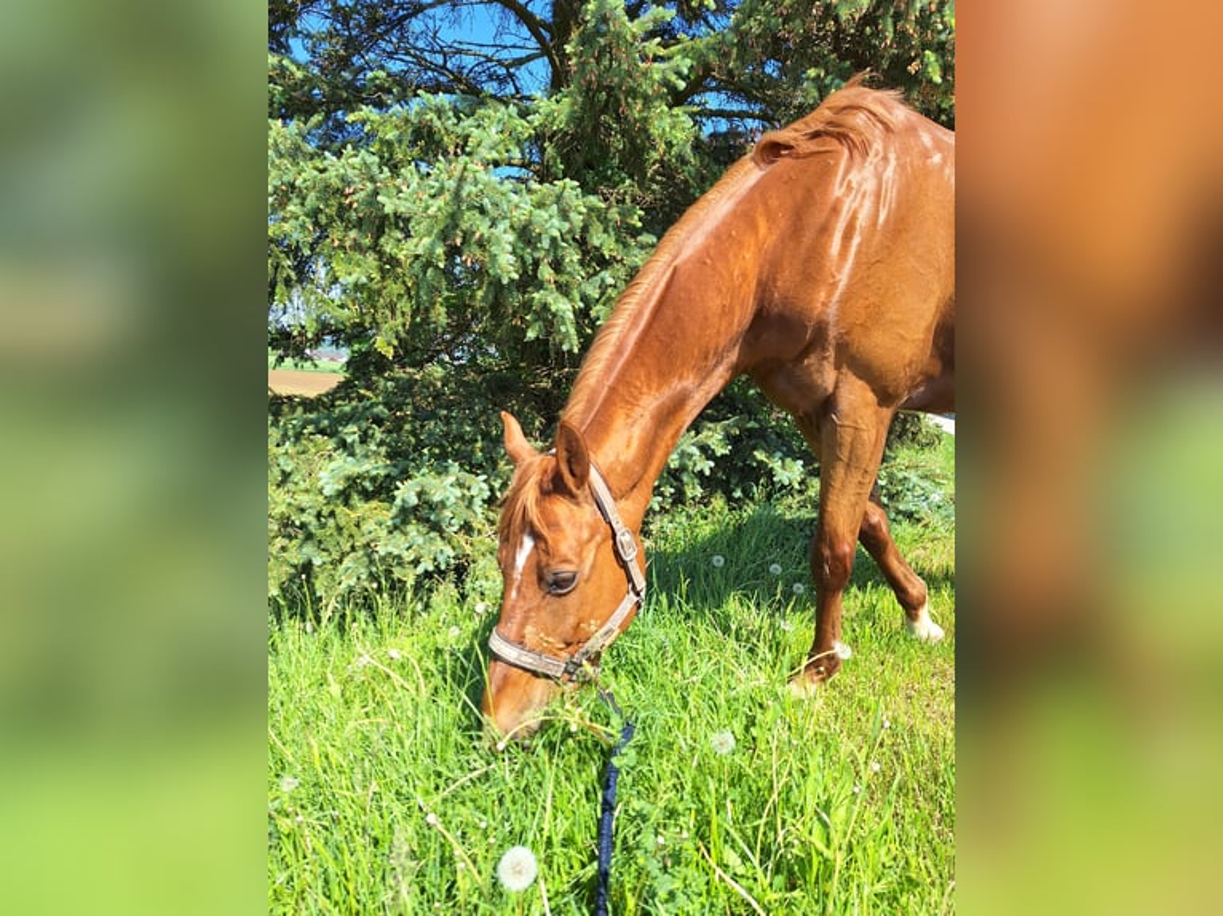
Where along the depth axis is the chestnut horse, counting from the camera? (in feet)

5.6 feet

